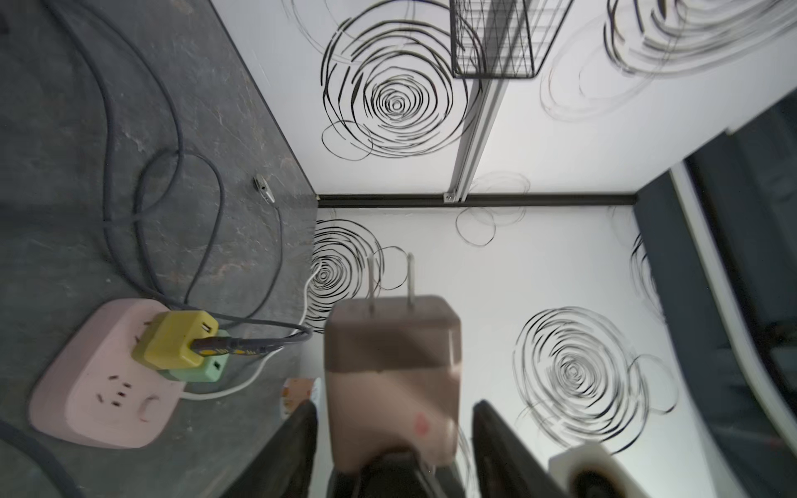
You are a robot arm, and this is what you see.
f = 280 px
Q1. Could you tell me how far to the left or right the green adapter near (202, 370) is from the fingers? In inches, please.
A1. Left by 6.6 inches

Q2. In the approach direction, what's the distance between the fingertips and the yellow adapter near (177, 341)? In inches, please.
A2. 4.1 inches

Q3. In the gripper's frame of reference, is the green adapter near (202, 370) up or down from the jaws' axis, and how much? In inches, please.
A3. Down by 4.2 inches

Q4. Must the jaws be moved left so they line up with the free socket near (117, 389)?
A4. Yes

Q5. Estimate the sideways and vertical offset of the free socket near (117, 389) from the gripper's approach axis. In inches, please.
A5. Left by 8.3 inches, then down by 3.6 inches

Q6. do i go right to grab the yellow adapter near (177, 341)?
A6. No

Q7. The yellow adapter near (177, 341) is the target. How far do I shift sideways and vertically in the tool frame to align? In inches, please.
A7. Left by 6.8 inches, then down by 2.8 inches

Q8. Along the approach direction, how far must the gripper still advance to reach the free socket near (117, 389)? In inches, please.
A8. 3.2 inches

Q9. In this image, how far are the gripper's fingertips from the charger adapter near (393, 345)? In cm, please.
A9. 3.2 centimetres

